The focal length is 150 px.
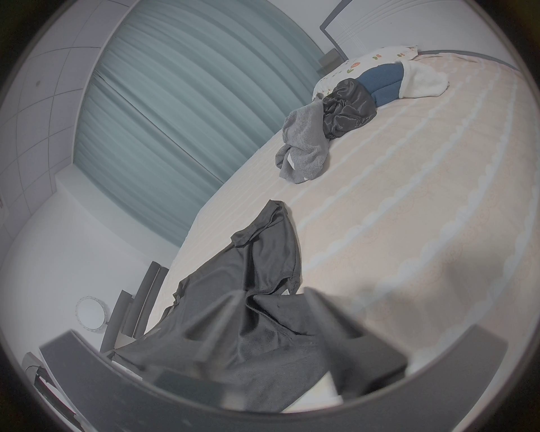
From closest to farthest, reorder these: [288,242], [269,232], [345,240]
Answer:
[345,240] → [288,242] → [269,232]

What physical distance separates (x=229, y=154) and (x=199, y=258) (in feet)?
3.98

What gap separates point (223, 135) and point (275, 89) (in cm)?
66.5

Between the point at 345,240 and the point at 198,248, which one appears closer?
the point at 345,240

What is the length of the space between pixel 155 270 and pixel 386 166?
2.76 meters

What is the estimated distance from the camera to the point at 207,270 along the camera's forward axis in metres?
0.40

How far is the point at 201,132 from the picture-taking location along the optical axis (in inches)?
49.76

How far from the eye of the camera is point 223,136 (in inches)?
51.58

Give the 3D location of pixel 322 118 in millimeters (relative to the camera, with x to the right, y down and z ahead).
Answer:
(141, -261, 331)

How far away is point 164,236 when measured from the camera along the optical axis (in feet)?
7.19

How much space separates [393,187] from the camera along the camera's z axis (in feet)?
0.51

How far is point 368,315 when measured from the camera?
10.3cm

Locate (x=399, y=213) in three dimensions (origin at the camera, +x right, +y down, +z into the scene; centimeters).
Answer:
(15.1, -0.3, 13.4)

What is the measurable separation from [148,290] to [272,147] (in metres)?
2.47

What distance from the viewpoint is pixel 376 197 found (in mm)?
168

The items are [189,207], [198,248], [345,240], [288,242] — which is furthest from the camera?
[189,207]

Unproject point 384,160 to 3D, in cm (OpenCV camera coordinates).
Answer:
(18.5, -8.9, 18.6)

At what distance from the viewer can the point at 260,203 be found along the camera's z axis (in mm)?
426

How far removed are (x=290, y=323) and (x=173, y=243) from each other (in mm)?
2791

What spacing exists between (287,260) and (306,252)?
0.099ft

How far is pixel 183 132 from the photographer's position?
1.25 metres

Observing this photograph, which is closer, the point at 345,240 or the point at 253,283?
the point at 345,240

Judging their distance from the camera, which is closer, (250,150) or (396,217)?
(396,217)
